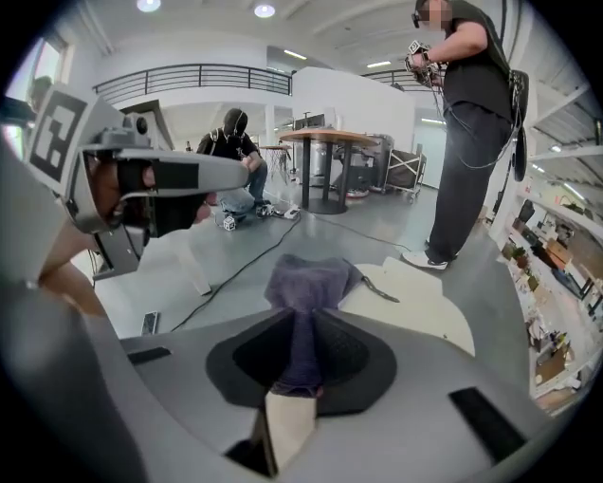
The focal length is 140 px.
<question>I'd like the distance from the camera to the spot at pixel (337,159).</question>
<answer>The camera is 6.0 ft from the spot at pixel (337,159).</answer>
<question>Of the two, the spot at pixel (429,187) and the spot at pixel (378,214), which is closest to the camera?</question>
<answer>The spot at pixel (378,214), I think.</answer>
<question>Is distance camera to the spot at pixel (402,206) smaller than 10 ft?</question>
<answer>Yes.</answer>
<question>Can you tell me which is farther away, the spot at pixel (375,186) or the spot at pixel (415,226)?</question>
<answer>I'd go with the spot at pixel (375,186).</answer>
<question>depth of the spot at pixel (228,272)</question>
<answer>About 2.3 ft from the camera.</answer>
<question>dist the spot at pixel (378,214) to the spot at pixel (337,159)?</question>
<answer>It comes to 3.3 ft.</answer>
